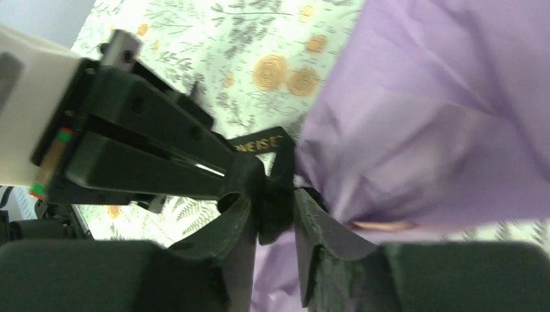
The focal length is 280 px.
What is the separation between the fingertips and the lilac paper at (423, 151)? Round it.
Answer:
Around 9 centimetres
